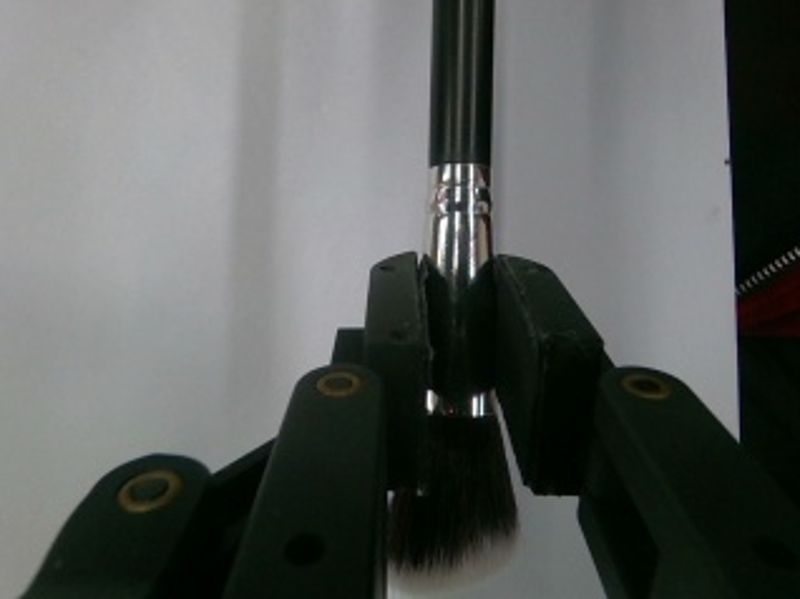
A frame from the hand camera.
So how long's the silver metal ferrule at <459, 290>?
about 43 millimetres
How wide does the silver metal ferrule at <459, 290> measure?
about 11 millimetres
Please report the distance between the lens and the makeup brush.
about 89 millimetres
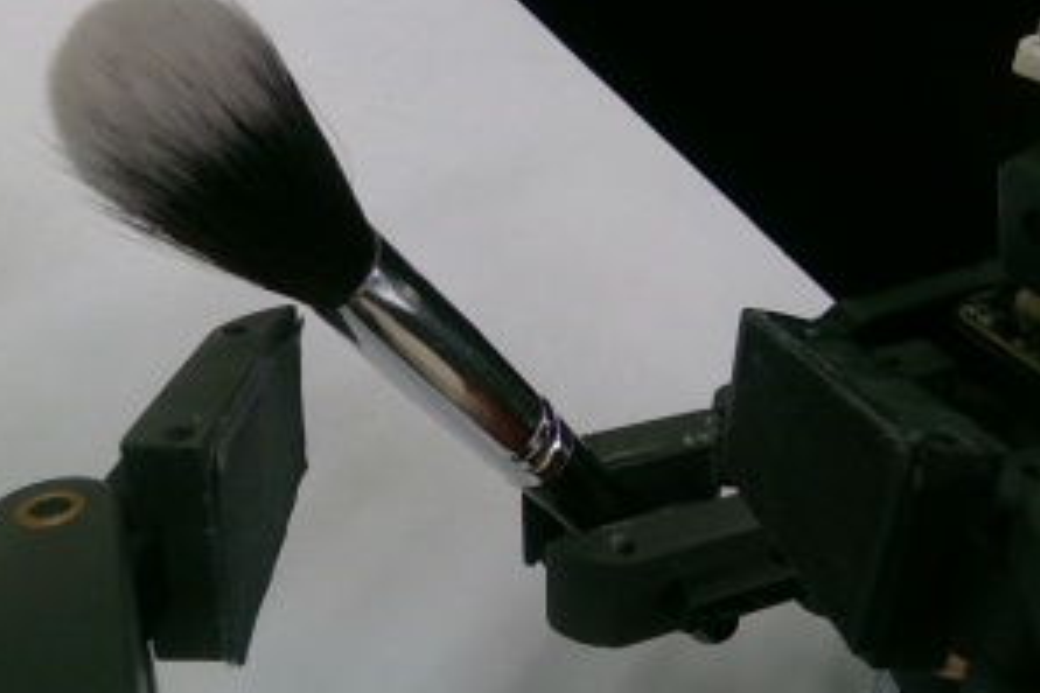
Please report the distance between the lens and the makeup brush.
about 73 millimetres
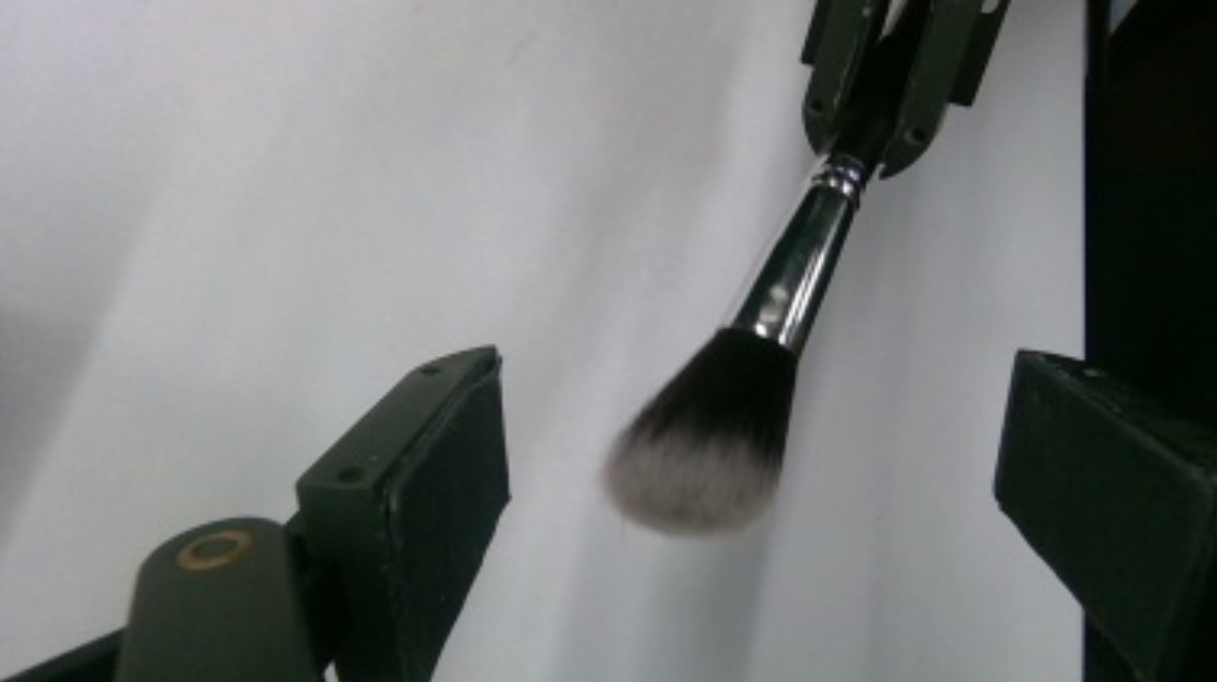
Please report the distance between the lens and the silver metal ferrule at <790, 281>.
about 122 millimetres
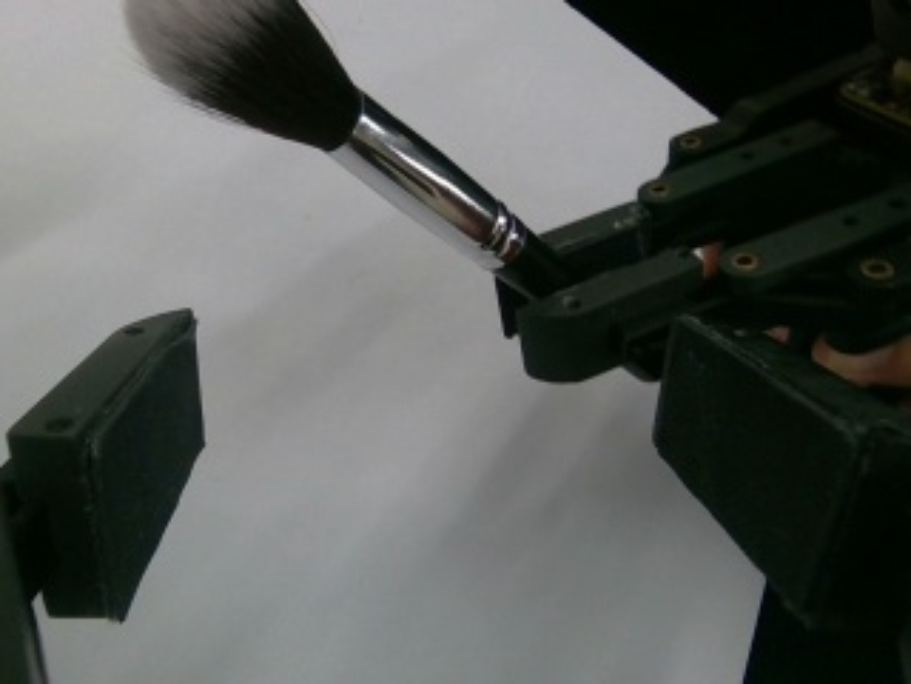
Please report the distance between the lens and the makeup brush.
about 86 millimetres
